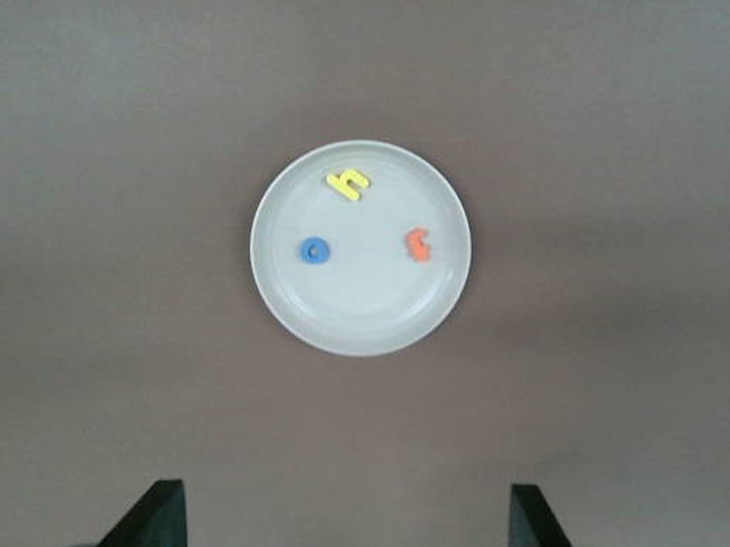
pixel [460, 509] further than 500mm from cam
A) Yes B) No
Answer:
A) Yes
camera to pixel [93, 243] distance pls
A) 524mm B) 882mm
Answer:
A) 524mm
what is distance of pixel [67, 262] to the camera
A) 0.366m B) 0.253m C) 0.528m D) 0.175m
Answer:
C) 0.528m
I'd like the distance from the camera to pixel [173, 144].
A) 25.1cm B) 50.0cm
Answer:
B) 50.0cm
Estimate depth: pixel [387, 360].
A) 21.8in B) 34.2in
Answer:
A) 21.8in
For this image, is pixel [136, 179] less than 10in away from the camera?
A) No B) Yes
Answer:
A) No
